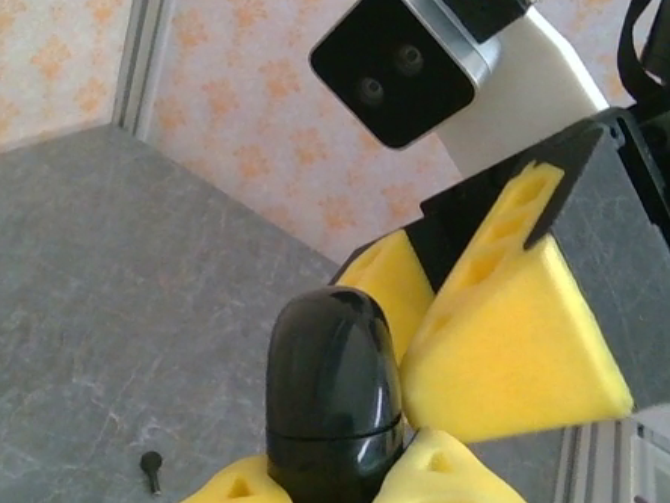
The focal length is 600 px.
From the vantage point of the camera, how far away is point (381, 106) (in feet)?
0.584

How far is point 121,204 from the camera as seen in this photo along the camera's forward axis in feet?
2.257

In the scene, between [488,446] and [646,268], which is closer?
[646,268]

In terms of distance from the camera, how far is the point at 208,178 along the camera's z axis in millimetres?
859

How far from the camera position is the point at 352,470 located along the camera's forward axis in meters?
0.077

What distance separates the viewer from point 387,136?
18.5 cm

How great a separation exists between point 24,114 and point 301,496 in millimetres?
753

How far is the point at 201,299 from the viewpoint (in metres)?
0.613

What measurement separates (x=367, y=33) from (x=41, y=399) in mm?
413

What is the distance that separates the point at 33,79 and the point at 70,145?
8.9 centimetres

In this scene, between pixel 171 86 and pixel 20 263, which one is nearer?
pixel 20 263

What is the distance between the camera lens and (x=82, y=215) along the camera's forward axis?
2.119 feet

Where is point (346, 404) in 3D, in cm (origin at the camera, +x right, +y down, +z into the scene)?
(0.2, 2.0, 7.9)

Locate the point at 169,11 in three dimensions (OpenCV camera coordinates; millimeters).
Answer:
(-216, -314, 776)

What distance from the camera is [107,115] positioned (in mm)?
837

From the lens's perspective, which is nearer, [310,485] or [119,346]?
[310,485]

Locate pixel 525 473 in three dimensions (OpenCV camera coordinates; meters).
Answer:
(0.191, 0.222, 0.591)

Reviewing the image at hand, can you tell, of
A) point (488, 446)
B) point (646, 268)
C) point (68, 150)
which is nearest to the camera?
point (646, 268)

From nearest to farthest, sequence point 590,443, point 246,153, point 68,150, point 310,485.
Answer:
1. point 310,485
2. point 590,443
3. point 68,150
4. point 246,153

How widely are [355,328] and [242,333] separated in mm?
524

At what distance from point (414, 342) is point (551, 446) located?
60.1 centimetres

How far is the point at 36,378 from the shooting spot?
46.8 cm

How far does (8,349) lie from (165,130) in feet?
1.510
